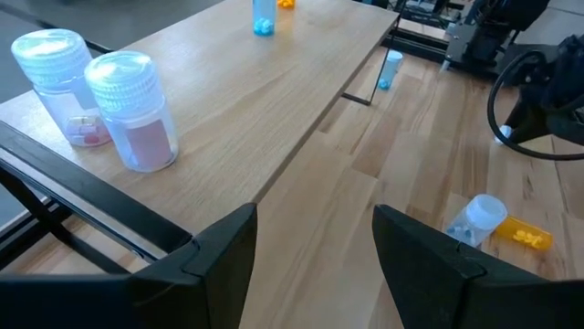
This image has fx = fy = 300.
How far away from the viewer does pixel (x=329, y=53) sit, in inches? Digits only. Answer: 11
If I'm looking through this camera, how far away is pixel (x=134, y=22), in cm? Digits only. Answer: 243
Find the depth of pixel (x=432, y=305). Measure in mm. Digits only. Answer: 71
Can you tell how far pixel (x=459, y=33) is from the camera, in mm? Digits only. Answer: 645
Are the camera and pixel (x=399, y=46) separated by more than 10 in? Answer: yes
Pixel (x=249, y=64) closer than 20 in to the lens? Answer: yes
